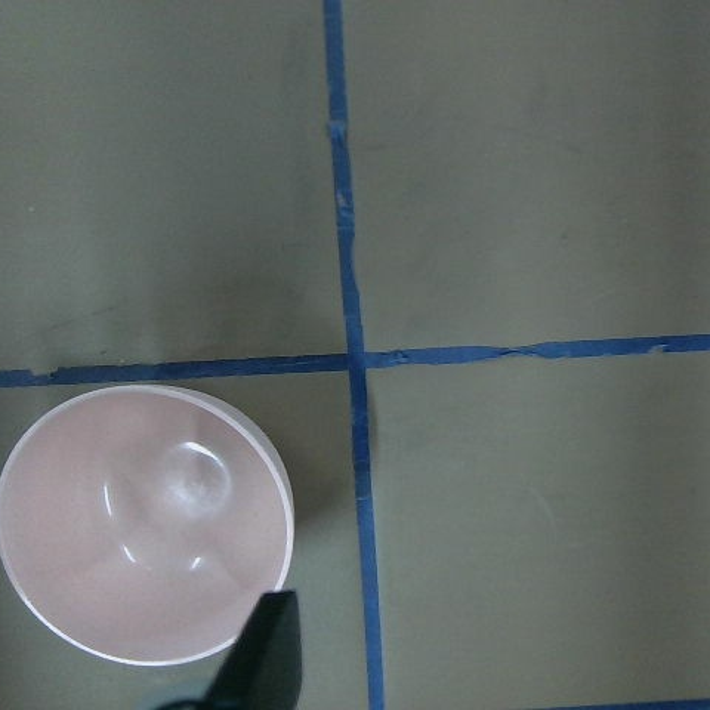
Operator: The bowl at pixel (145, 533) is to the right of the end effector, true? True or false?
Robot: false
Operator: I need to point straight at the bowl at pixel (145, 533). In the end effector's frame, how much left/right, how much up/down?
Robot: left 7.8 inches, down 2.9 inches
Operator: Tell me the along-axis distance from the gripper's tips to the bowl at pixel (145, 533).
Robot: 9.8 inches
